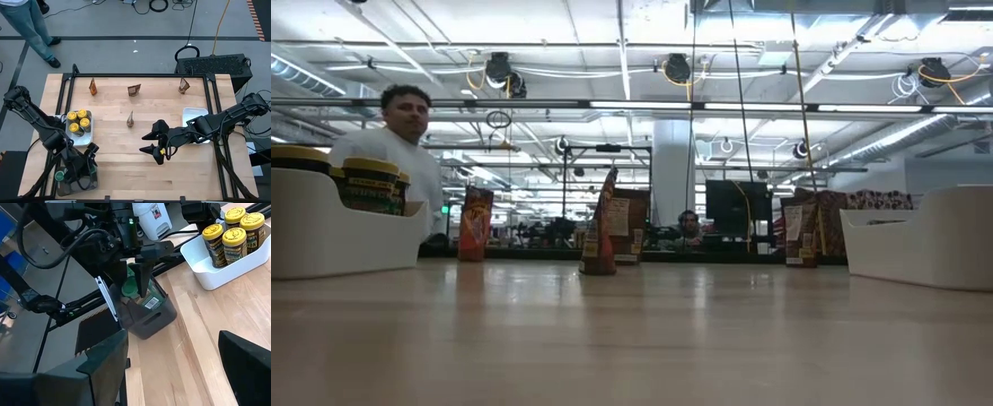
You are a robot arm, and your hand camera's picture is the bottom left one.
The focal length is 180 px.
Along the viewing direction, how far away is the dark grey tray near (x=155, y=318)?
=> Around 44.6 cm
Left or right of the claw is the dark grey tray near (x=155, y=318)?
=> Left
